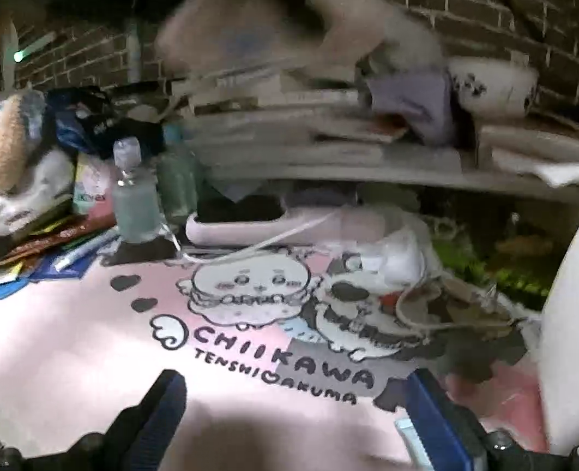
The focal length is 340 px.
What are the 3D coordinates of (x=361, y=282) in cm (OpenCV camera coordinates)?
(6.1, 3.9, 27.3)

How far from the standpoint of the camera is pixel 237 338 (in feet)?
0.697

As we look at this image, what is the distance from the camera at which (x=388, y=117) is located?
0.366 meters

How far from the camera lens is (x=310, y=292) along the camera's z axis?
10.24 inches

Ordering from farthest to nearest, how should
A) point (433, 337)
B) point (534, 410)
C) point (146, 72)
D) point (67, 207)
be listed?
point (146, 72) > point (67, 207) > point (433, 337) > point (534, 410)

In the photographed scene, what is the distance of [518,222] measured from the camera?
339mm

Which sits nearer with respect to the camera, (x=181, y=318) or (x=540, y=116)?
(x=181, y=318)

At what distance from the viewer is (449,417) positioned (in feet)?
0.255

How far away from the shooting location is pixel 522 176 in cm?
25.5

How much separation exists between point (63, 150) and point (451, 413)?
0.449 m

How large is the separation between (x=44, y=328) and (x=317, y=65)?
398 millimetres

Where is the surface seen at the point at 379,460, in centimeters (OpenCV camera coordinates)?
(4.4, 10.9, 13.2)

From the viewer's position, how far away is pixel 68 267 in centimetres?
28.4

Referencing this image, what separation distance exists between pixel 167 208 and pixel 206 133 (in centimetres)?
9.6

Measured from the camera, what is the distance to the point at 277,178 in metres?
0.333

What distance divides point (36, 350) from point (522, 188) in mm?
432

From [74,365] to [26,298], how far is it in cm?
12.2

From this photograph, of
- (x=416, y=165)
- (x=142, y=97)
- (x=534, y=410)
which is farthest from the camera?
(x=142, y=97)

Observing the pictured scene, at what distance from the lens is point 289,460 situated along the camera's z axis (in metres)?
0.135

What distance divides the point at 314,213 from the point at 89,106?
0.357 meters

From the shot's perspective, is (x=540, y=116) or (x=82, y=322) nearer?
(x=82, y=322)

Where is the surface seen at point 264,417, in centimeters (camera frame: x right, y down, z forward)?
(-1.4, 9.5, 15.8)
